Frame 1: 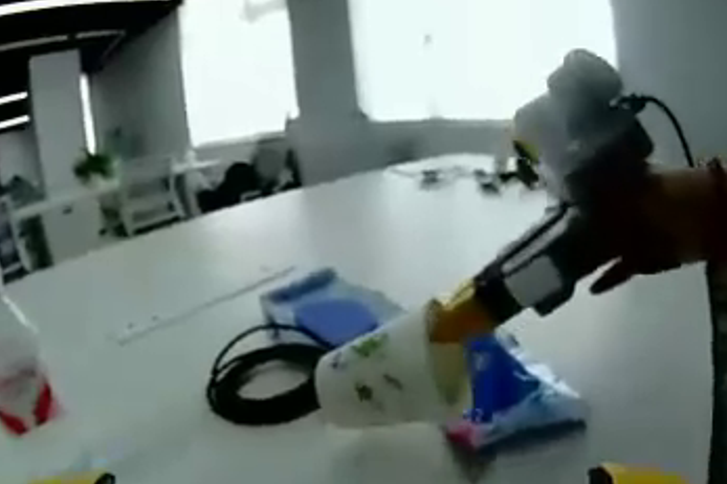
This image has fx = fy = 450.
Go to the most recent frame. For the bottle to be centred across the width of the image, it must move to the right.
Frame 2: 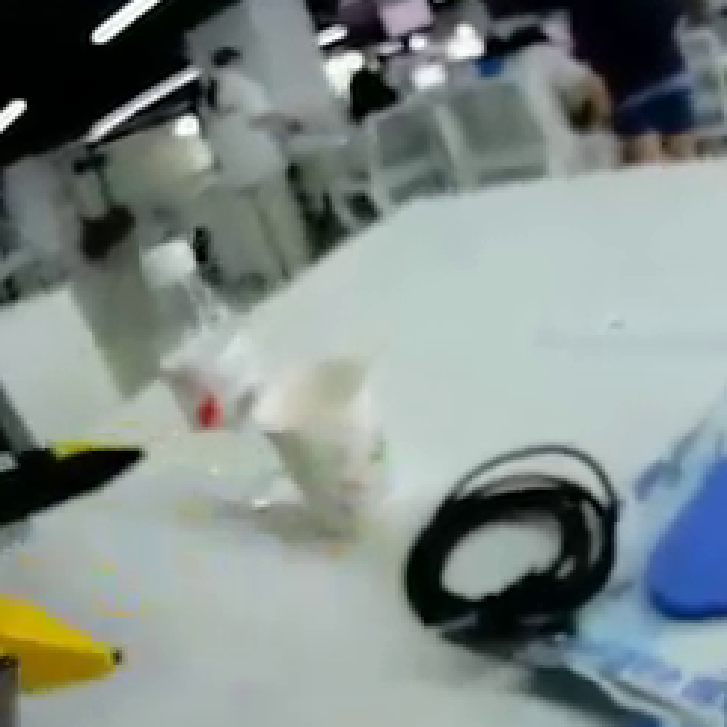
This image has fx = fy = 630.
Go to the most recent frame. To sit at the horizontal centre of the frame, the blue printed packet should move left.
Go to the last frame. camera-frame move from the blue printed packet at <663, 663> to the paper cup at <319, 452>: 0.131 metres to the left, 0.067 metres up and 0.127 metres forward
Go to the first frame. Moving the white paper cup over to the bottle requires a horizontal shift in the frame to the left.
